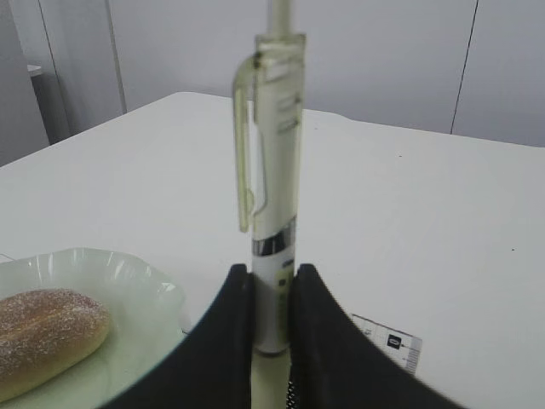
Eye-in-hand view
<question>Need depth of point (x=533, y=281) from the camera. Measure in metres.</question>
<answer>about 0.421 m</answer>
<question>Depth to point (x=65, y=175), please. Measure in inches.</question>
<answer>about 25.1 in</answer>
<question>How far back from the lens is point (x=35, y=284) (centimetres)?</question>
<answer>about 36.9 cm</answer>
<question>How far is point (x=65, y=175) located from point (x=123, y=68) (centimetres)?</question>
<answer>about 54.8 cm</answer>
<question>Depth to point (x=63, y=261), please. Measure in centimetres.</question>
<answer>about 38.2 cm</answer>
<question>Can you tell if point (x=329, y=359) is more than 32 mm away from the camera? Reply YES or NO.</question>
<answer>YES</answer>
